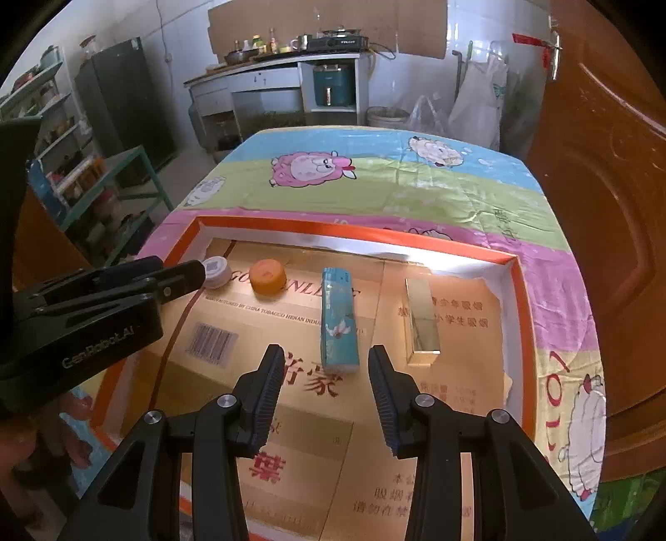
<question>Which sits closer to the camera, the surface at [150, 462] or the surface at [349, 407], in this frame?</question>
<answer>The surface at [150, 462]</answer>
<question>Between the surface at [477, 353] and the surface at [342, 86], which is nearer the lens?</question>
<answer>The surface at [477, 353]</answer>
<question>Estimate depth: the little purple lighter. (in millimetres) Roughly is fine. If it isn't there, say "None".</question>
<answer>None</answer>
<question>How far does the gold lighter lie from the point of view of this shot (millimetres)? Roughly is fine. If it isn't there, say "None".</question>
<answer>156 millimetres</answer>
